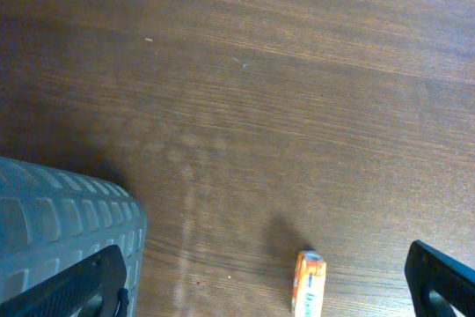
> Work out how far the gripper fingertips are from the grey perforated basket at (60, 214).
5.4 in.
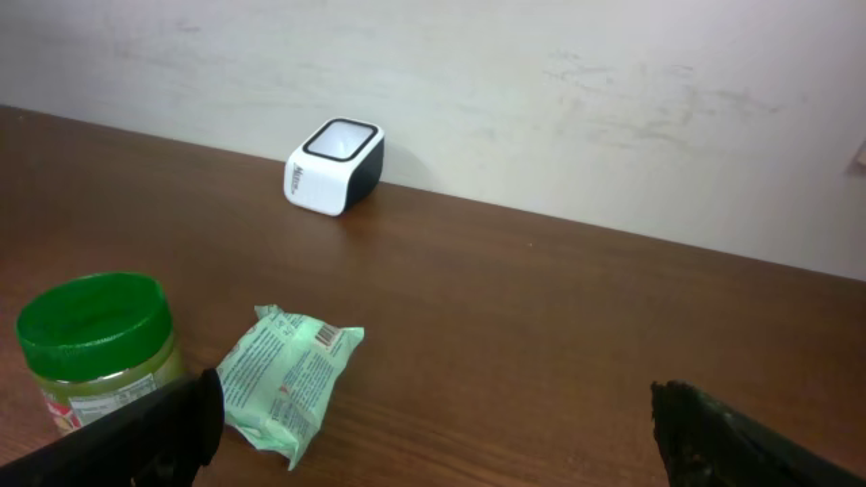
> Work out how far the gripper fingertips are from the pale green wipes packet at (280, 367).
8.0 in.
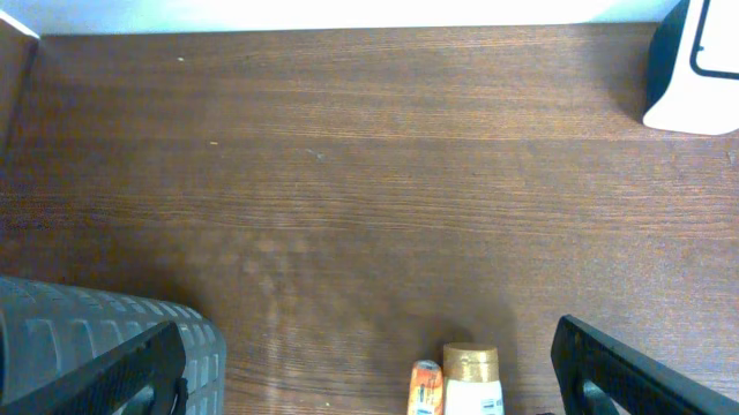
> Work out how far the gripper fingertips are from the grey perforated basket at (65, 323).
6.6 in.
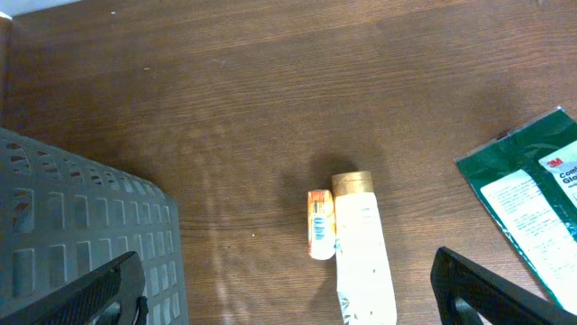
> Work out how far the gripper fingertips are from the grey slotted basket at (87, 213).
8.0 in.
